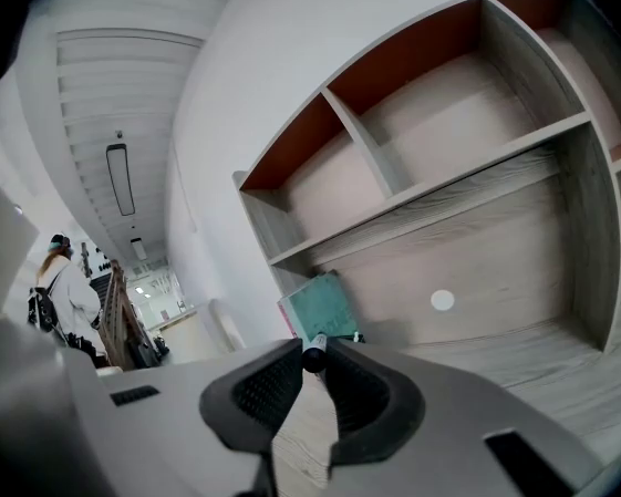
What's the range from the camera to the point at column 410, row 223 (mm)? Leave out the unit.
294
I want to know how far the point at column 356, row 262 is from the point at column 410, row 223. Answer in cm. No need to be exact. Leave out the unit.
16
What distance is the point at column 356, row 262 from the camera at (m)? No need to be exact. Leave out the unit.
0.40
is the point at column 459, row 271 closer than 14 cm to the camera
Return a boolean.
false
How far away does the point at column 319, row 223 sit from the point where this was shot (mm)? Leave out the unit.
443
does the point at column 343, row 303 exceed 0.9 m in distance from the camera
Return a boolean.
false
